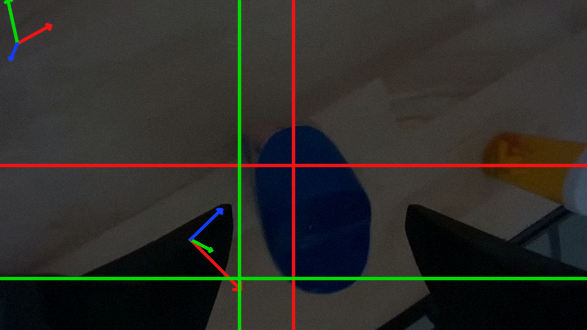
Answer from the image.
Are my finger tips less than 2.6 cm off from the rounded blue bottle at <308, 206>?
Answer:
yes
